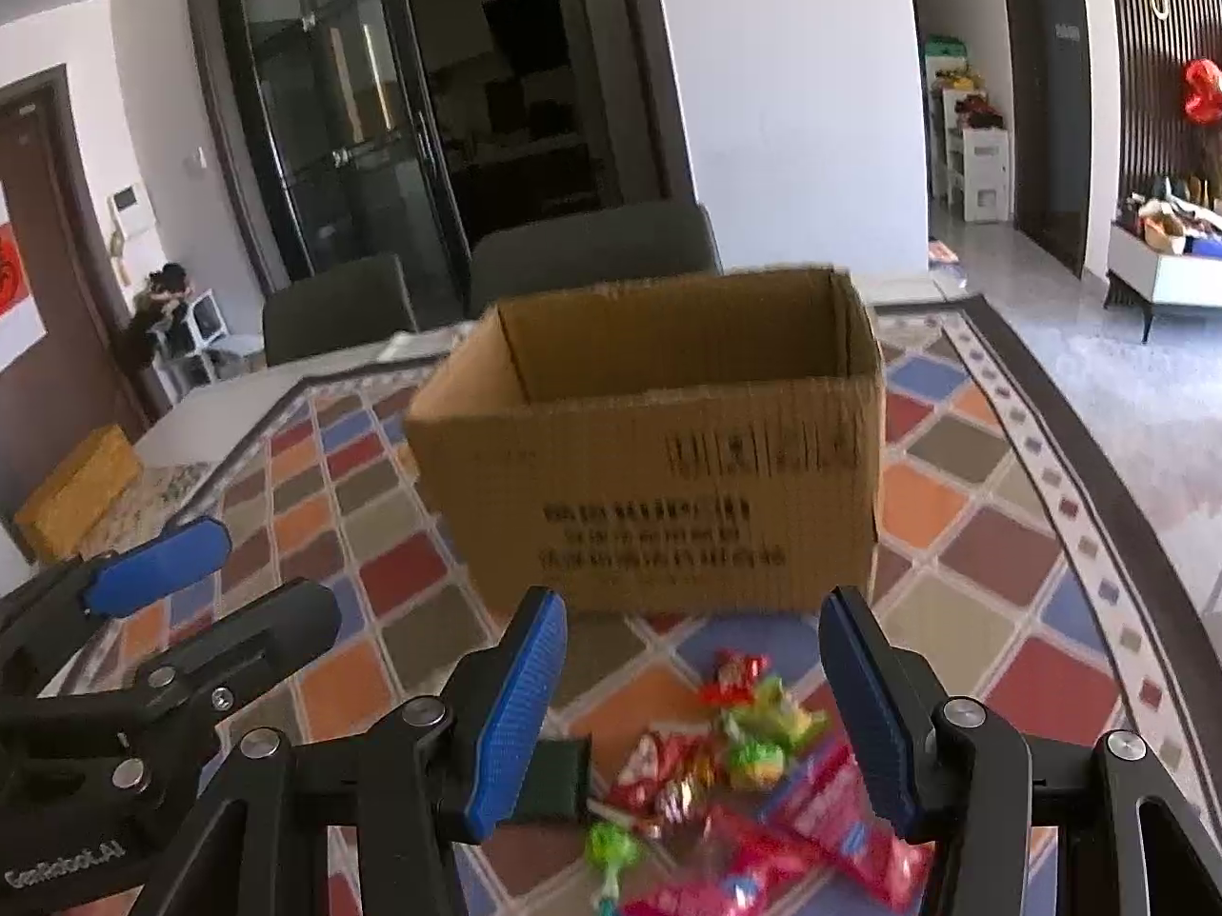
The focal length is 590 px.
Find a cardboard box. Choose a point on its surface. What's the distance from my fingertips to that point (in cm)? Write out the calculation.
Where the fingertips would meet: at (697, 602), depth ≈ 12.9 cm
Cardboard box: at (665, 444), depth ≈ 25.3 cm
Ahead = object depth - fingertip depth = 25.3 - 12.9 = 12.4 cm
Right of the fingertips ≈ -1.3 cm
Down from the fingertips ≈ -3.5 cm
Straight-line distance = sqrt(ahead^2 + right^2 + down^2) = sqrt(12.4^2 + (-1.3)^2 + (-3.5)^2) = 12.9 cm
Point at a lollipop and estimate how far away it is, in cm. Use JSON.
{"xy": [612, 848], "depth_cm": 20.6}
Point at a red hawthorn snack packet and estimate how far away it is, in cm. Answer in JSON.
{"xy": [824, 806], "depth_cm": 21.5}
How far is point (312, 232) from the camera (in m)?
1.648
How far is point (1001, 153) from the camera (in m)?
2.834
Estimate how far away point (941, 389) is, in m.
0.481
